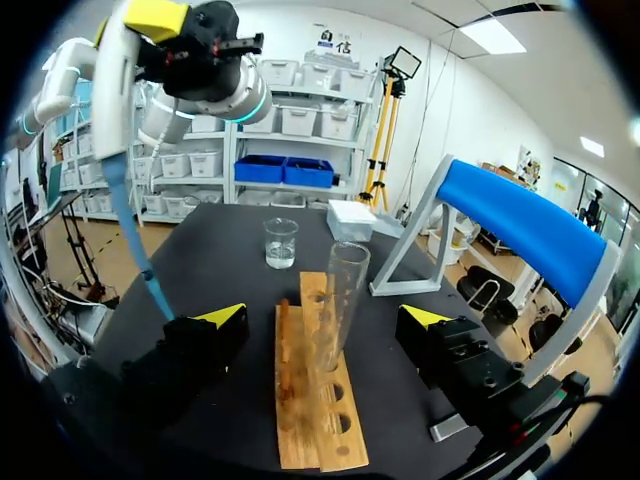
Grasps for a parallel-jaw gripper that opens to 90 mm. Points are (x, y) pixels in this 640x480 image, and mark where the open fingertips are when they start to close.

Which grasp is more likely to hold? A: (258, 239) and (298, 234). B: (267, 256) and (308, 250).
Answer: A

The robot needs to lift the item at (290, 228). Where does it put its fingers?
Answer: [[258, 237], [302, 239]]

